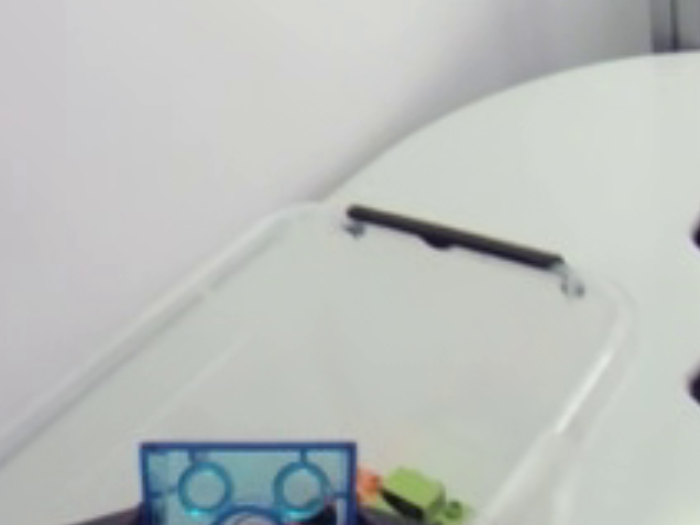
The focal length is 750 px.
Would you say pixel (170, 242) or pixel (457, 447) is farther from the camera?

pixel (170, 242)

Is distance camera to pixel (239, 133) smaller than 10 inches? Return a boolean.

false

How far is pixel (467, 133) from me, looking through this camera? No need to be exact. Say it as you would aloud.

thirty-one inches

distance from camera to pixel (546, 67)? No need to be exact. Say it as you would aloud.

forty-two inches

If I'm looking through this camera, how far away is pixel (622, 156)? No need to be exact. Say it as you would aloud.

twenty-seven inches

